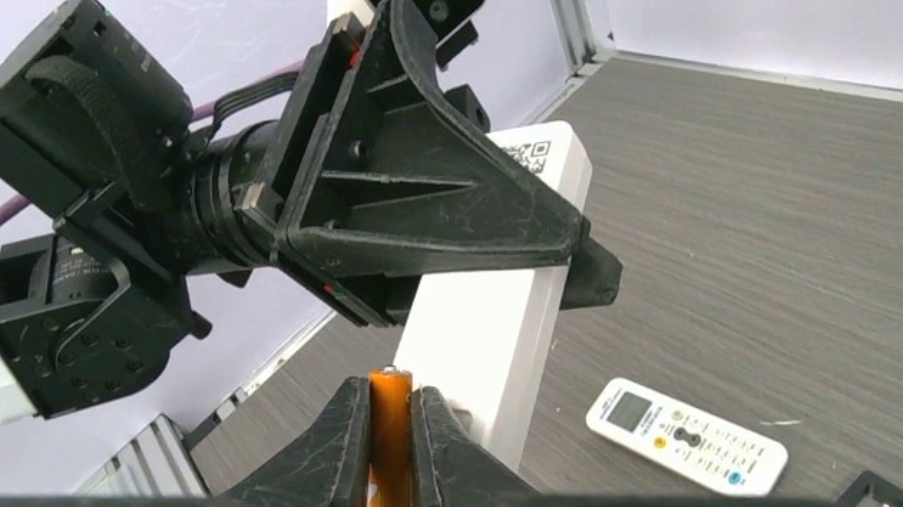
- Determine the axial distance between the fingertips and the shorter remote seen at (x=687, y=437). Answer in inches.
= 5.3
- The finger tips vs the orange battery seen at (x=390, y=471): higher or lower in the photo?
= higher
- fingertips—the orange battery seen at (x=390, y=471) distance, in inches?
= 0.8
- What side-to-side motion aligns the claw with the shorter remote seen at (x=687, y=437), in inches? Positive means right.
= 7.9
